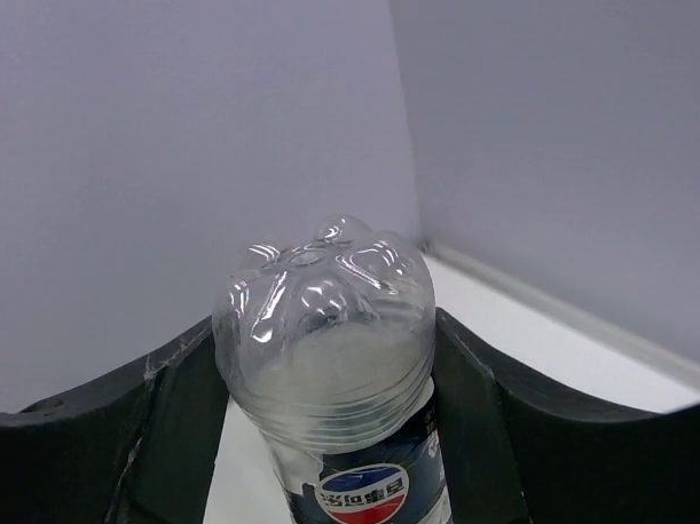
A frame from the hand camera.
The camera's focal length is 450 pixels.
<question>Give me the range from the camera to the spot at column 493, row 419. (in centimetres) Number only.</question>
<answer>7.9</answer>
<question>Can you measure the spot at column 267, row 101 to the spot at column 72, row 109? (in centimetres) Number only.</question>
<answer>23.0</answer>
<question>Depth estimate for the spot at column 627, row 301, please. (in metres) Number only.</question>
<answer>0.669</answer>
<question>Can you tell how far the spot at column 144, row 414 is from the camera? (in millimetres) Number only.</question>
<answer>82</answer>
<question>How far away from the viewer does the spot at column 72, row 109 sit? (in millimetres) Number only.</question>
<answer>451</answer>
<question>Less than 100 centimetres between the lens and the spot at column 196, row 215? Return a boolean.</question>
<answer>true</answer>
